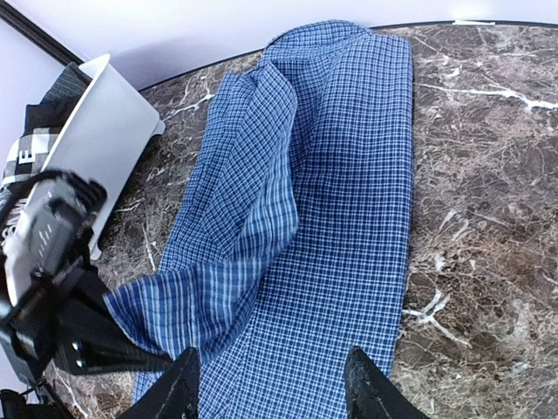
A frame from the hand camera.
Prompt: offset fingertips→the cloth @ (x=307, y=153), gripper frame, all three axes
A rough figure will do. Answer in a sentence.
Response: From the current fingertip position, the cloth @ (x=307, y=153) is reached by moving 4 cm right, 1 cm up and 25 cm forward.

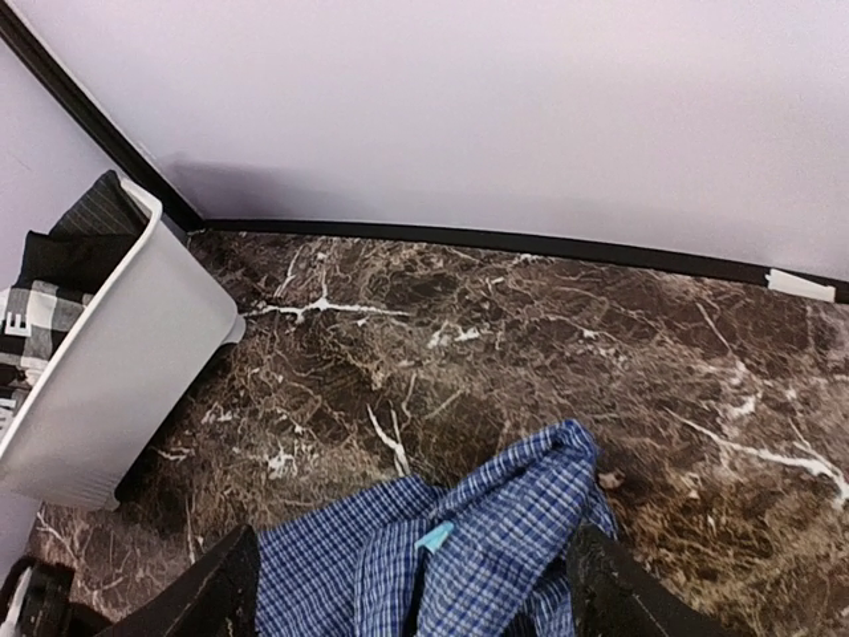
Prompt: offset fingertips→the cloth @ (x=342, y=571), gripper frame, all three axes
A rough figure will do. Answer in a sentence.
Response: From the current fingertip position, the cloth @ (x=342, y=571) is reached by moving 4 cm left, 16 cm down and 10 cm forward.

